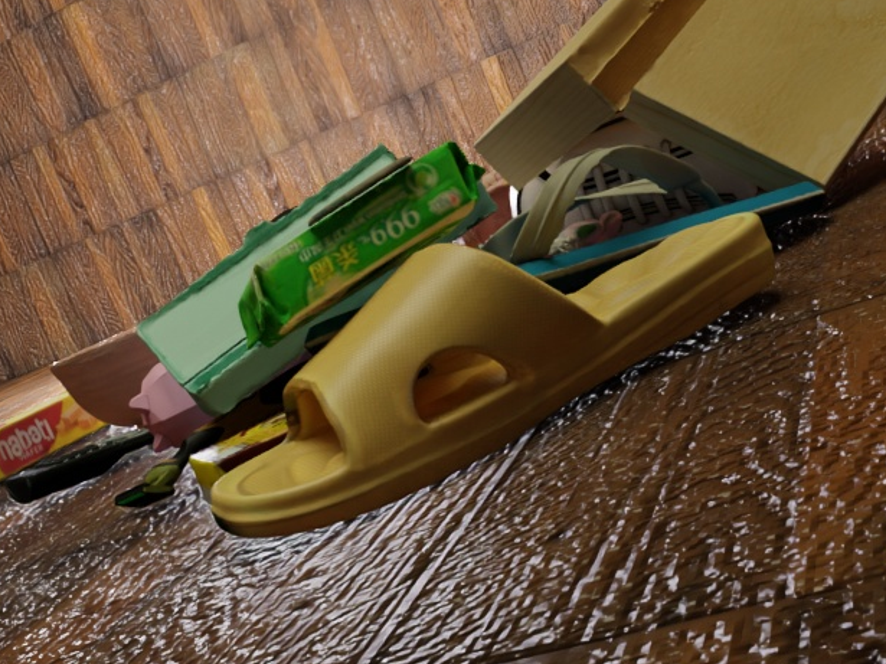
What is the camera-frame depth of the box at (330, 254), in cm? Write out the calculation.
Edges: (171, 377), (462, 150)
True size across the view: about 20.3 cm
Size in the image = sqrt((462 - 171)^2 + (377 - 150)^2) = 369 px
Focal length: about 1320 px
Distance from the camera = focal length * true size / size in the image = 1320 * 20.3 / 369 = 72.6 cm
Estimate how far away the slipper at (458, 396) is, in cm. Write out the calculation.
Edges: (227, 531), (756, 215)
True size across the view: about 24.9 cm
Size in the image = sqrt((756 - 227)^2 + (531 - 215)^2) = 616 px
Distance from the camera = focal length * true size / size in the image = 1320 * 24.9 / 616 = 53.4 cm
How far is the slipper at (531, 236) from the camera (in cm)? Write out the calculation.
Edges: (310, 353), (818, 190)
True size across the view: about 26.9 cm
Size in the image = sqrt((818 - 310)^2 + (353 - 190)^2) = 534 px
Distance from the camera = focal length * true size / size in the image = 1320 * 26.9 / 534 = 66.5 cm
